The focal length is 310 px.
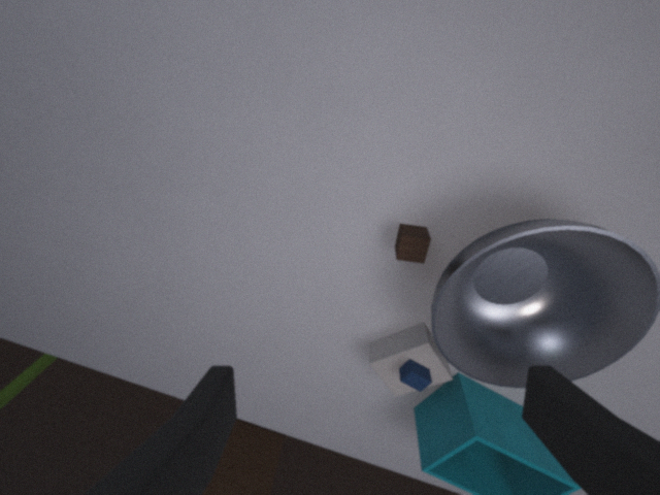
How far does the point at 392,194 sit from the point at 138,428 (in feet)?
8.282

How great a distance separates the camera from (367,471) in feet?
6.516

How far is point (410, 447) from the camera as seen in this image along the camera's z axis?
46.6 cm

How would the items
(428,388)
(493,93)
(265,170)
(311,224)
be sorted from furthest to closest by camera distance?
(428,388)
(311,224)
(265,170)
(493,93)

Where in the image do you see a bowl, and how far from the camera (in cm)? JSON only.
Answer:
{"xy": [543, 301], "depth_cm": 31.4}

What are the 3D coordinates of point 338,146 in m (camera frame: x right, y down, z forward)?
(0.008, -0.087, 0.272)

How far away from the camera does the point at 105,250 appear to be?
0.356 m

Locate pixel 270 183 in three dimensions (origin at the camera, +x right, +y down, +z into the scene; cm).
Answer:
(-5.5, -6.0, 29.5)

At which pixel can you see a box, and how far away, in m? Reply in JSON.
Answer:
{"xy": [404, 350], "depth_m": 0.334}

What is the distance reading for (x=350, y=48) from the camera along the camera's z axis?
236 mm

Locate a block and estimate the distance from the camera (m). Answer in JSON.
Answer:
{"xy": [411, 243], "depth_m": 0.279}

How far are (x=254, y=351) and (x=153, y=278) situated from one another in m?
0.151

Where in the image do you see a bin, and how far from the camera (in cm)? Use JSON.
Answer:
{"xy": [494, 426], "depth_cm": 34.0}

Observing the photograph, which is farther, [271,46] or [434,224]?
[434,224]

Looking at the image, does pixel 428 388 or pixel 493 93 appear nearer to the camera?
pixel 493 93

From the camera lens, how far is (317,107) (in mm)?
259

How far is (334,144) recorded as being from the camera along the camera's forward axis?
0.271 metres

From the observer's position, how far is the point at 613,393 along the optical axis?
37.0cm

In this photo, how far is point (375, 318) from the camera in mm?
357

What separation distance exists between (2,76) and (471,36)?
0.392 metres

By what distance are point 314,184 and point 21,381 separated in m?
1.686
